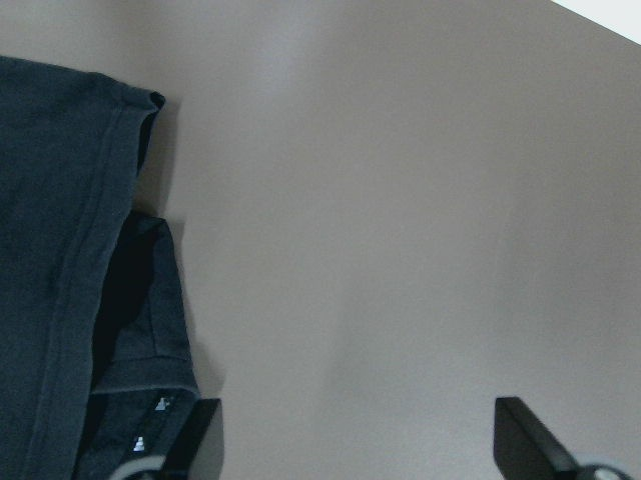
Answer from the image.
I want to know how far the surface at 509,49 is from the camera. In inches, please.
14.5 inches

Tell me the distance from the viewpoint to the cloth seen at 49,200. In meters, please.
0.260 meters

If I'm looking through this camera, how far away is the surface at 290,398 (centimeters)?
26.0 centimeters

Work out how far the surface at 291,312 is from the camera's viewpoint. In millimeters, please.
274 millimeters

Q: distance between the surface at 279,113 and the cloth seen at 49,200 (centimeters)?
14.6 centimeters

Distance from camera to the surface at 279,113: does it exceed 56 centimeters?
No

